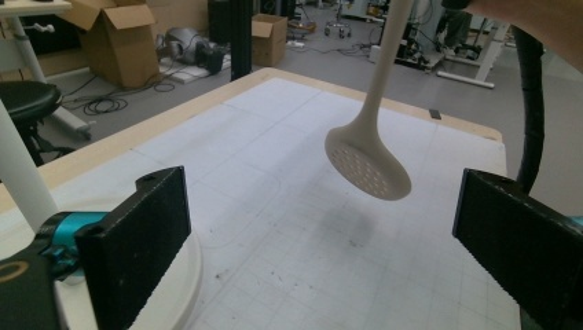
Ranking the slotted spoon at pixel (367, 161) and the surface at (432, 74) by distance from the camera, which comes out farther? Reply in plain English.
=> Probably the surface at (432, 74).
What distance is the surface at (370, 255) from the camera at? Reply in plain English.
=> Depth: 12.6 inches.
How far are the slotted spoon at pixel (367, 161) and the surface at (79, 140) from each other? Reply in plain English.
=> I get 67.8 inches.
Quick one: depth of the surface at (393, 139)? Reply in plain English.
=> Around 20.8 inches.
From where this photo was taken, how far away is the surface at (79, 140)? Reply in plain English.
=> Close to 60.2 inches.
